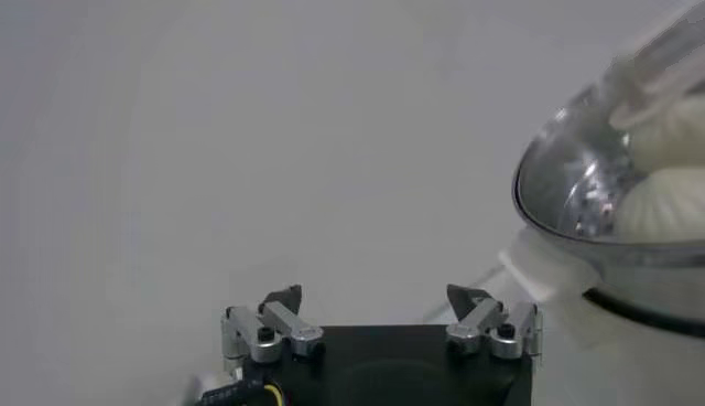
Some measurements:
How far off is the spot at (477, 77) from whoever took this picture?
Options: 52.7 centimetres | 227.6 centimetres | 109.5 centimetres
52.7 centimetres
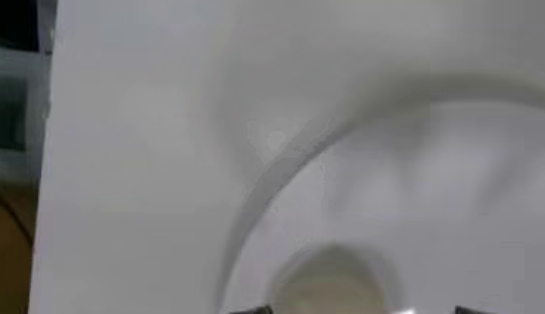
How far off is the bun at (333, 301) from whoever took this picture?
Options: 59.0 centimetres | 29.6 centimetres
29.6 centimetres
